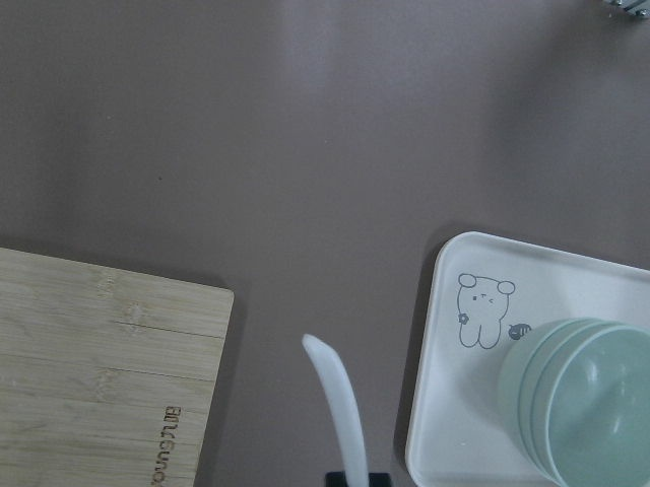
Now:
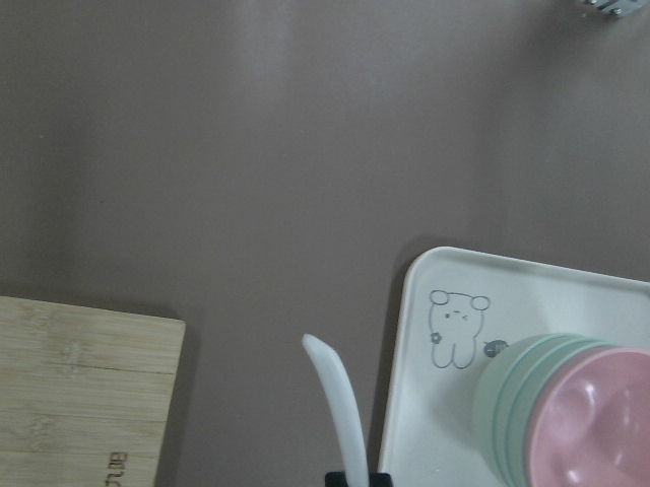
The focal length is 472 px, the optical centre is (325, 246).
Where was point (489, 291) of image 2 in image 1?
[514, 277]
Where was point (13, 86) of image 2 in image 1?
[87, 72]
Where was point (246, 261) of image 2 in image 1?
[289, 238]
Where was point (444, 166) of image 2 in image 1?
[474, 156]
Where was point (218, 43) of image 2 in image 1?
[269, 36]
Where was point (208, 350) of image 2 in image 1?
[253, 319]
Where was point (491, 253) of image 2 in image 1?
[517, 240]
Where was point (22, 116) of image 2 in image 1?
[95, 98]
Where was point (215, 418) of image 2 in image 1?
[258, 382]
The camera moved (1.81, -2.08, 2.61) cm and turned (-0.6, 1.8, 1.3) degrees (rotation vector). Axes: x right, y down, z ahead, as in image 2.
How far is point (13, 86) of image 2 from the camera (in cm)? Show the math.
Same point in image 1: (87, 72)
Lens distortion: small
Corrected for the turn = (87, 72) rotated by (0.6, -1.8, -1.3) degrees = (63, 69)
Parallax in x = 63 − 13 = 50 px
Pixels from centre = 63 − 325 = -262 px
Depth = (focal length × move right − pixels from centre × move ahead) / parallax = (472 × 1.81 − (-262) × 2.61) / 50 = (854.32 − (-683.82)) / 50 = 1538.14 / 50 = 30.8 cm
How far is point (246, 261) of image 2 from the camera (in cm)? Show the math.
Same point in image 1: (289, 238)
Lens distortion: small
Corrected for the turn = (289, 238) rotated by (0.6, -1.8, -1.3) degrees = (274, 234)
Parallax in x = 274 − 246 = 28 px
Pixels from centre = 274 − 325 = -51 px
Depth = (focal length × move right − pixels from centre × move ahead) / parallax = (472 × 1.81 − (-51) × 2.61) / 28 = (854.32 − (-133.11)) / 28 = 987.43 / 28 = 35.3 cm
